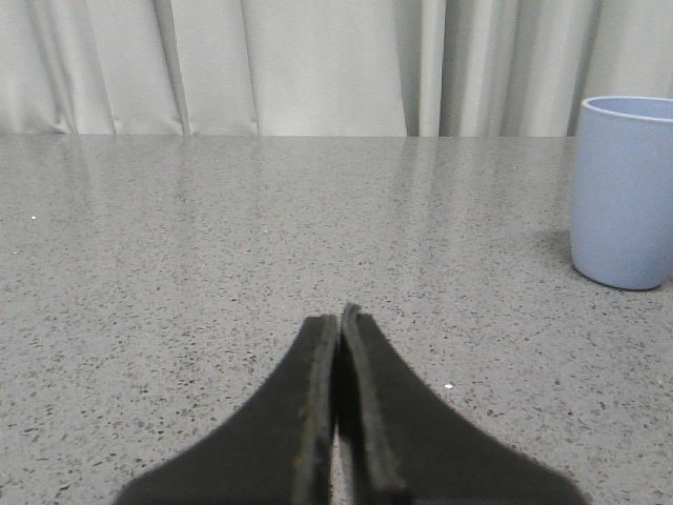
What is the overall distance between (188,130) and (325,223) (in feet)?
1.129

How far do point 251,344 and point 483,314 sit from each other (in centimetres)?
12.8

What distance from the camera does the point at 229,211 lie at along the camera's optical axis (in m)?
0.426

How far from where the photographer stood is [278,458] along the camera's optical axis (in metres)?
0.064

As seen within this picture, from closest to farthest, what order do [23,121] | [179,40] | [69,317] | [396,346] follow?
1. [396,346]
2. [69,317]
3. [179,40]
4. [23,121]

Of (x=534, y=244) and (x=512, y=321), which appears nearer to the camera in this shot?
(x=512, y=321)

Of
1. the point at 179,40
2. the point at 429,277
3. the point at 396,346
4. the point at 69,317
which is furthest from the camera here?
the point at 179,40

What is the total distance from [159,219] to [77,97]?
344 millimetres

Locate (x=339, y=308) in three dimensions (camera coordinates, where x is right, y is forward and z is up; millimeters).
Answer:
(1, 292, -45)

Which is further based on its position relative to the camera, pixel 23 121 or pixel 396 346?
pixel 23 121

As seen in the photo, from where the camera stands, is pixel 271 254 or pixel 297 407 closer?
pixel 297 407

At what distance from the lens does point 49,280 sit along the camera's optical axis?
31.8 cm

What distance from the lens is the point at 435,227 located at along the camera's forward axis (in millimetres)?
401

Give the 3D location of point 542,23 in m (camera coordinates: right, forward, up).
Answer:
(0.259, 0.657, 0.259)

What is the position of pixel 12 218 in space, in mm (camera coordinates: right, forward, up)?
(-254, 406, 8)

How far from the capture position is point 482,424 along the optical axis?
0.213 meters

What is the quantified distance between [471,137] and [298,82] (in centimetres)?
23.6

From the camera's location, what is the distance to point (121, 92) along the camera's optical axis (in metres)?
0.642

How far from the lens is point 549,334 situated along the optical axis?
10.70 inches

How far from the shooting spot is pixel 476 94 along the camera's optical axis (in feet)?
2.227

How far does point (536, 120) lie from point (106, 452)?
2.133 feet

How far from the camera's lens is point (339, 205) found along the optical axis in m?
0.442
